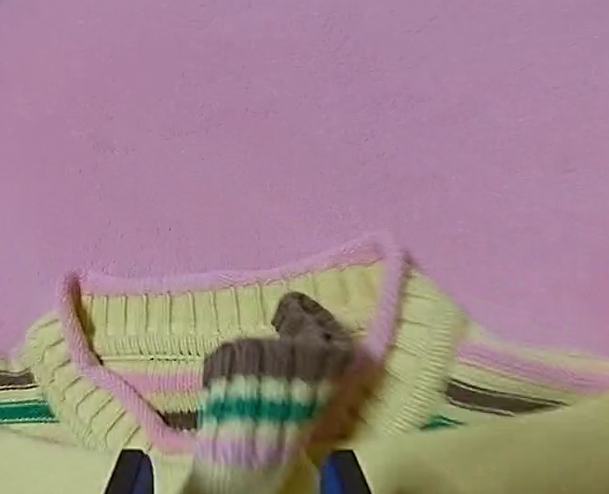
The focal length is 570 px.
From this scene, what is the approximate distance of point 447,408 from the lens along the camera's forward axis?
0.562 ft

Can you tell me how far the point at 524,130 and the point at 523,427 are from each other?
11.5 cm

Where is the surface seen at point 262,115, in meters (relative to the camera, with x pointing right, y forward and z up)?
(-0.018, 0.245, 0.058)

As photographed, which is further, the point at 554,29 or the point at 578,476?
the point at 554,29

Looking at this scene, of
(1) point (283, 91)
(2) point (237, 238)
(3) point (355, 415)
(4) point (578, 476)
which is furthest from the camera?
(1) point (283, 91)

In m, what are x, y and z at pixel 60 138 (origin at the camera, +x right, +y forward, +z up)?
(-0.125, 0.274, 0.060)

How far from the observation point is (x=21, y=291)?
0.782ft

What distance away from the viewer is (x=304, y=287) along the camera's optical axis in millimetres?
201

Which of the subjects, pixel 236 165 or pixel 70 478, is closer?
pixel 70 478

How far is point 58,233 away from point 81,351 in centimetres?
6.7

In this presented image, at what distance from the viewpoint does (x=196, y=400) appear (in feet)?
0.634

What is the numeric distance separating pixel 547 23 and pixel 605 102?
50mm

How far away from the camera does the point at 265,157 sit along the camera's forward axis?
235 millimetres

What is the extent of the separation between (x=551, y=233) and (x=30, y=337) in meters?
0.211

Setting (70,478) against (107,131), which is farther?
(107,131)

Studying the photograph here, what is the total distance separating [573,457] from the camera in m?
0.149

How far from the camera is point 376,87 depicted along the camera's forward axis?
0.778 feet

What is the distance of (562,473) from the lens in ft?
0.485

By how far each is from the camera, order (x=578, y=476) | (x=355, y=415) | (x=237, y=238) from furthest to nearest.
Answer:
1. (x=237, y=238)
2. (x=355, y=415)
3. (x=578, y=476)

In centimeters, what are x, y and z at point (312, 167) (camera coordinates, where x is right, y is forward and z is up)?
(0.3, 22.7, 3.2)

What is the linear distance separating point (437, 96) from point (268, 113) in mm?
73

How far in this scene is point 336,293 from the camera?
0.643 ft

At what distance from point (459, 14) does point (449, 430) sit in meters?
0.186
